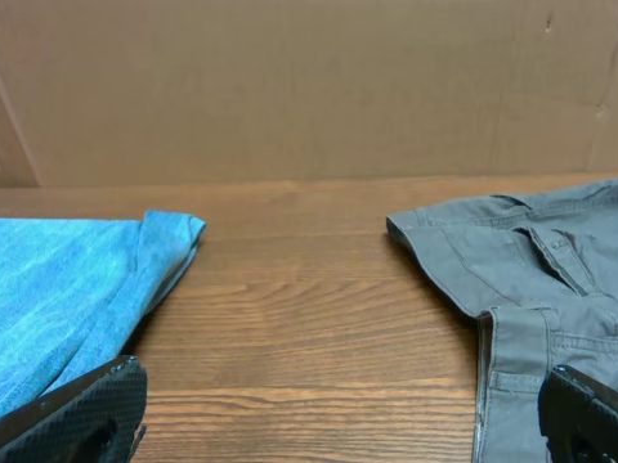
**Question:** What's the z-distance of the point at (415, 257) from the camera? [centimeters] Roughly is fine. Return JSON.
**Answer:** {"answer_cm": 43}

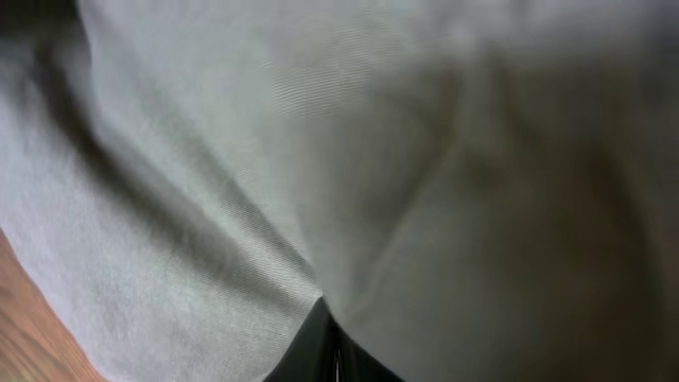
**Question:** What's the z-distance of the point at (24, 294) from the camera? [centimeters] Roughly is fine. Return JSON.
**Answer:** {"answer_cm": 21}

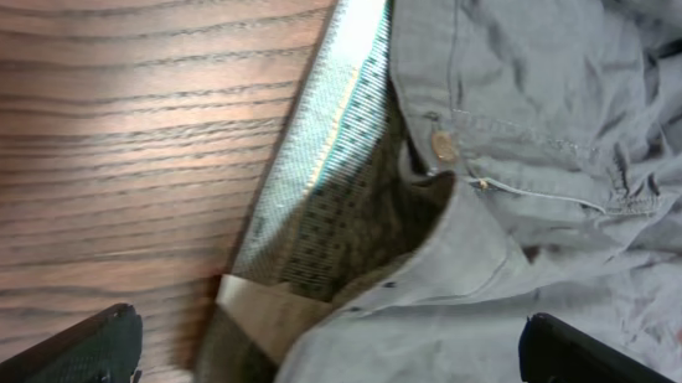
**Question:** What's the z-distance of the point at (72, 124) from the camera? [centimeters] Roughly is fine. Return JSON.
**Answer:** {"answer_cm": 12}

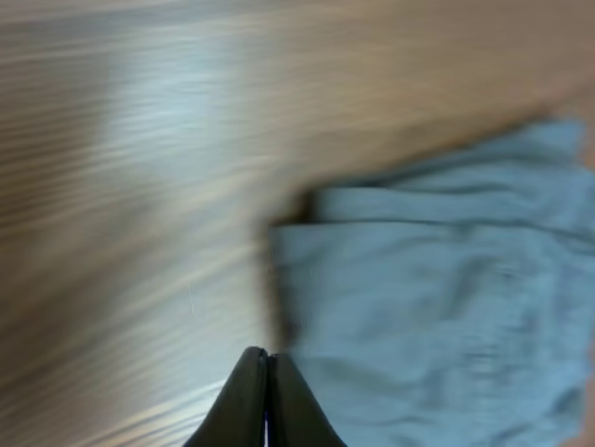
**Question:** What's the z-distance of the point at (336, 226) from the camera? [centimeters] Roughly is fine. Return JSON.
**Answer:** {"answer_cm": 24}

